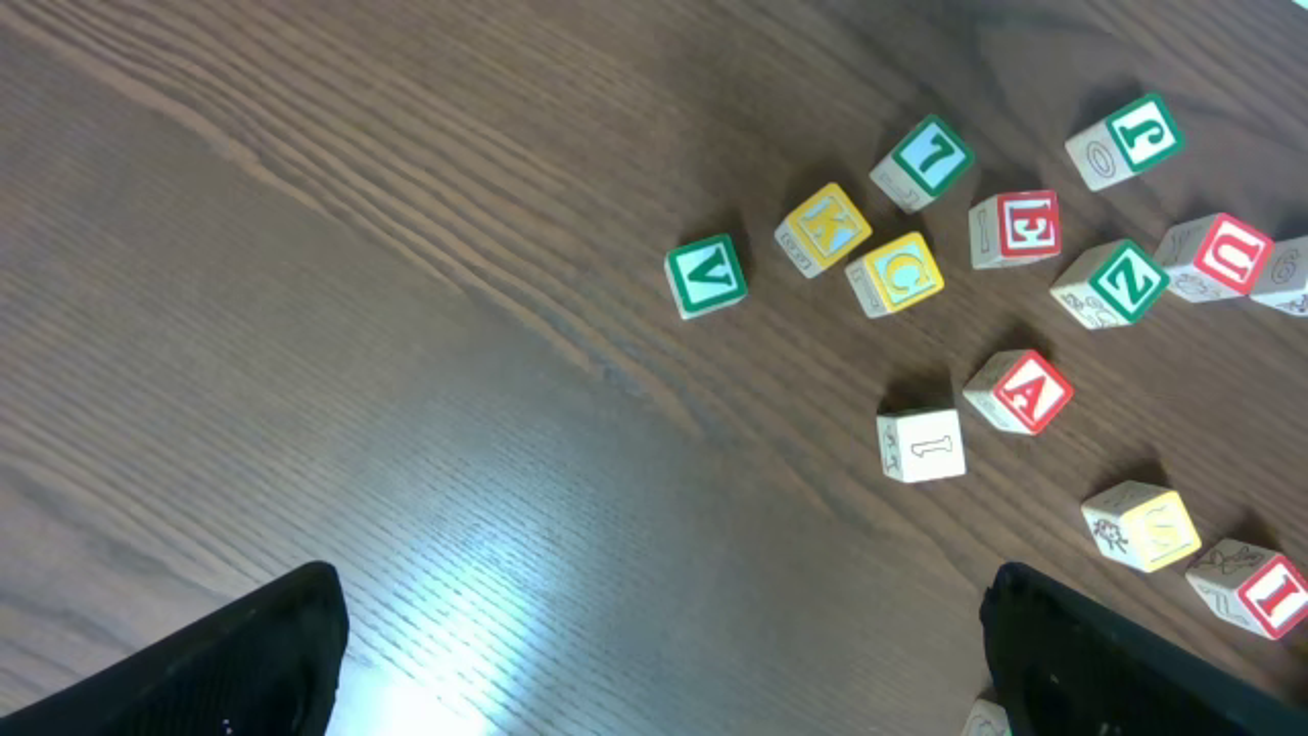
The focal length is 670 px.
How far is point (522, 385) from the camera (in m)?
0.330
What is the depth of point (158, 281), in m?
0.328
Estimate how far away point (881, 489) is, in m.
0.333
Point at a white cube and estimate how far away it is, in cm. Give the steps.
Position in the image: (920, 436)
Opposite edges: (882, 451), (961, 441)
Size in the image = √((961 - 882)² + (451 - 441)²) = 80 px
Real size ≈ 3.5 cm
Depth = focal length × real size / size in the image = 670 × 3.5 / 80 = 29.3 cm
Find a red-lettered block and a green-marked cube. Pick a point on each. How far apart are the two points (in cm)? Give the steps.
Red-lettered block: pixel (1018, 391), depth ≈ 30.5 cm
Green-marked cube: pixel (706, 279), depth ≈ 30.2 cm
Difference across the image ≈ 15.3 cm
Depth difference = 30.5 - 30.2 = 0.3 cm
Distance = √(difference across the image² + depth difference²) = √(15.3² + 0.3²) = 15.3 cm
